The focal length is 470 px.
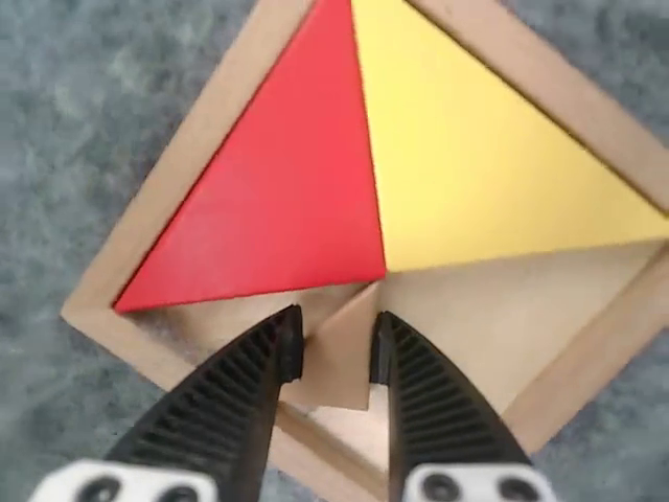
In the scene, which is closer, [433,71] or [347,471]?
[433,71]

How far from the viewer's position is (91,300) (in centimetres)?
12.0

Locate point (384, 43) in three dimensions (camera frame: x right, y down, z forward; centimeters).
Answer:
(0.9, -4.6, 10.6)

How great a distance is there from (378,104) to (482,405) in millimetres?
68

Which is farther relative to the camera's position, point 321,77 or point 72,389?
point 72,389

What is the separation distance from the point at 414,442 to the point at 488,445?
0.013m

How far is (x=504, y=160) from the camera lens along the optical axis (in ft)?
0.365

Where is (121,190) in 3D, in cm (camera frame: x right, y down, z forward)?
(-5.7, -1.5, 12.0)

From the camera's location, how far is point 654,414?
12.7 centimetres

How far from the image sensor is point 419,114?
0.359ft

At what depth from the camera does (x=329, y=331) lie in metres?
0.119

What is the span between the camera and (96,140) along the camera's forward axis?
11.8 centimetres

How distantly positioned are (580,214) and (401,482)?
0.075m

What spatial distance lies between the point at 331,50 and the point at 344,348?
71 mm

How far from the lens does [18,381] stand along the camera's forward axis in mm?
132

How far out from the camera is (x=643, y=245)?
11.8 cm

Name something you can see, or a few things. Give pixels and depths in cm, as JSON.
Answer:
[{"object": "red triangle", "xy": [283, 200], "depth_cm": 11.2}, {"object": "tray", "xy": [190, 157], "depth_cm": 11.2}]

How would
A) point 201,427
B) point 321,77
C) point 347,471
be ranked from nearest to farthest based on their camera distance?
point 201,427
point 321,77
point 347,471
